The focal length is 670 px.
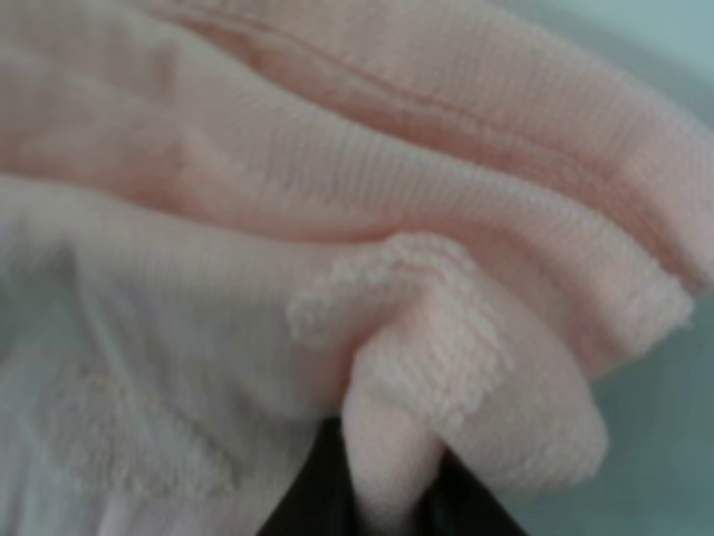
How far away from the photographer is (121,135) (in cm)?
11.1

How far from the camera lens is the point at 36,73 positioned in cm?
11.2

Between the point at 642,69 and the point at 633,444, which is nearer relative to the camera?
the point at 642,69

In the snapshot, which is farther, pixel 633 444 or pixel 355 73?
pixel 633 444

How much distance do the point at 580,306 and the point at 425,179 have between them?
0.102 feet

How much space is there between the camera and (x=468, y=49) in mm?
98

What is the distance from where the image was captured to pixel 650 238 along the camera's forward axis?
0.10 m

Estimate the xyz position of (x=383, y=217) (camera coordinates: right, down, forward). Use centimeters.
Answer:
(0.4, -0.9, 10.4)

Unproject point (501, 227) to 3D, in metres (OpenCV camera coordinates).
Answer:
(0.022, -0.007, 0.103)

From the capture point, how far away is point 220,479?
0.10 m

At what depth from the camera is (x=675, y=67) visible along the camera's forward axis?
0.304ft

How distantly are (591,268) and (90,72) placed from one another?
0.09 meters

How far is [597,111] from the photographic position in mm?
97

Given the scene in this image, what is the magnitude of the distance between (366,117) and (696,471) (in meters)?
0.09

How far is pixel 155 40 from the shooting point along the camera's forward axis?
0.11m

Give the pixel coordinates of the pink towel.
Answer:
(435,370)

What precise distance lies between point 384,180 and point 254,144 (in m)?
0.02
